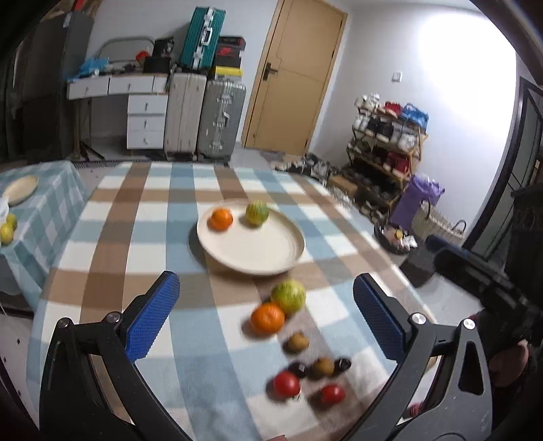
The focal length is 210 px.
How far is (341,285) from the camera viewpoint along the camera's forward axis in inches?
13.82

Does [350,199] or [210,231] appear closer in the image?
[210,231]

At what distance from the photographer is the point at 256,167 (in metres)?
1.97

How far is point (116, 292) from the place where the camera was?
22.3 cm

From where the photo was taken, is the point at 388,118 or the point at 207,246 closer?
the point at 207,246

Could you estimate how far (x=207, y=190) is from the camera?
0.52 meters

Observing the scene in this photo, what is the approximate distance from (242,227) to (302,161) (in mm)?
1926

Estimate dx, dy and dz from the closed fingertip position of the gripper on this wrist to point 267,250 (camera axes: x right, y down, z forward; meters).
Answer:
(0.002, 0.035, 0.254)

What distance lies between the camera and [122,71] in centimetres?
117.7

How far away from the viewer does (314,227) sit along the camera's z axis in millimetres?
491

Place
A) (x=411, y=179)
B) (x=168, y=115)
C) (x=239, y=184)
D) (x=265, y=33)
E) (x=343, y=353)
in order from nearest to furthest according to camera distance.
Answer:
(x=343, y=353) → (x=239, y=184) → (x=411, y=179) → (x=168, y=115) → (x=265, y=33)

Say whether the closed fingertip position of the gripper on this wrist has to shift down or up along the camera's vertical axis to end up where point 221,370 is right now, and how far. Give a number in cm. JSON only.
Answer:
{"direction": "down", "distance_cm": 14.9}

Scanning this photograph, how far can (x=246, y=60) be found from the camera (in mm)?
1775

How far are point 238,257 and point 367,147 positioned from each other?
174.2 cm

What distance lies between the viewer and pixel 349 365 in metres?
0.20

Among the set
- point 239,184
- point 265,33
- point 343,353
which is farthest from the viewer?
point 265,33

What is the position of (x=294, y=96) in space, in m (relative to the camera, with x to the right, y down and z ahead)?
(0.329, -1.384, 2.200)

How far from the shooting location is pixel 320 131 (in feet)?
8.36

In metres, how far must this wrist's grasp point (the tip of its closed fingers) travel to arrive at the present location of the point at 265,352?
0.17

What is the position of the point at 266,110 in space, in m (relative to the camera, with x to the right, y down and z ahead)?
(0.002, -1.180, 2.208)

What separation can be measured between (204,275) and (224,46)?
1.92 m

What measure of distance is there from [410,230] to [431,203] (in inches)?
14.11

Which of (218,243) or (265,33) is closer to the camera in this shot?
(218,243)

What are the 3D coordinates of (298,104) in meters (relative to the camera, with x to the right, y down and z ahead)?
(0.394, -1.313, 2.286)

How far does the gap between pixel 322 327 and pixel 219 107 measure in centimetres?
172.6

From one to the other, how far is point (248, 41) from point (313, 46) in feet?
2.57

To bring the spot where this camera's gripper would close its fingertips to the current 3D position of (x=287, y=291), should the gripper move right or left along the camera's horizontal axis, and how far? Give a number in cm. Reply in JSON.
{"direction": "right", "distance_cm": 2.8}
